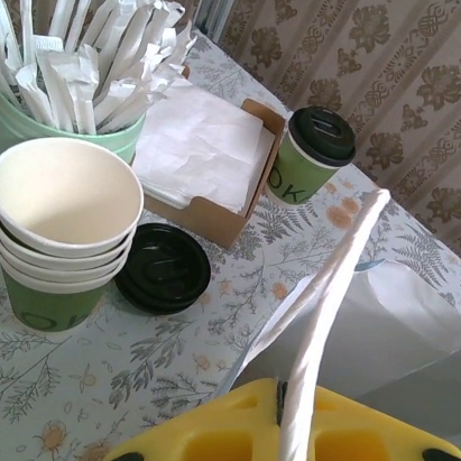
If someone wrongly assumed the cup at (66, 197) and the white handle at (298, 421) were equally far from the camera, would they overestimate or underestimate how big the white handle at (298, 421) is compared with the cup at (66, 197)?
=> overestimate
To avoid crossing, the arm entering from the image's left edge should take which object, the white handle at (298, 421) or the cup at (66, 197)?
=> the cup
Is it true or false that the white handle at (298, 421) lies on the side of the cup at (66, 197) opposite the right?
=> false
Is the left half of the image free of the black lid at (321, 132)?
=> yes
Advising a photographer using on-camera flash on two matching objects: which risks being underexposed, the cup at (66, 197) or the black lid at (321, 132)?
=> the black lid
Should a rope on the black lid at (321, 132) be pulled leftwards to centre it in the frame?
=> yes
